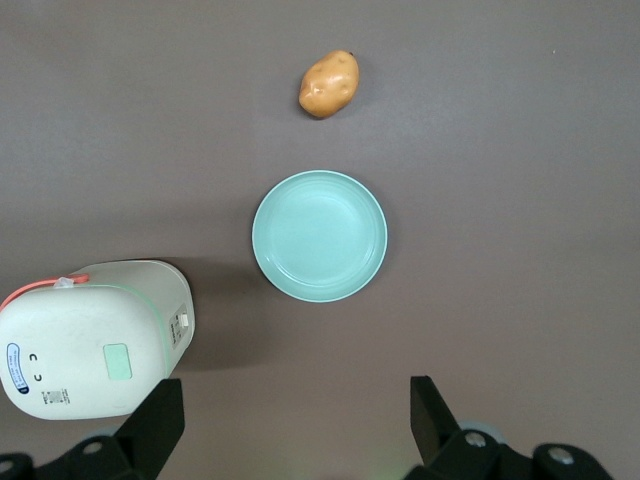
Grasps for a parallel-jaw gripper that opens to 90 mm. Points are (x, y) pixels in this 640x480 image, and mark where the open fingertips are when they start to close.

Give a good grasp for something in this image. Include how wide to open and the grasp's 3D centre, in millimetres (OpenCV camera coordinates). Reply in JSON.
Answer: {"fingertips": [[311, 58], [347, 113]], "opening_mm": 88, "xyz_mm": [7, -213, 532]}

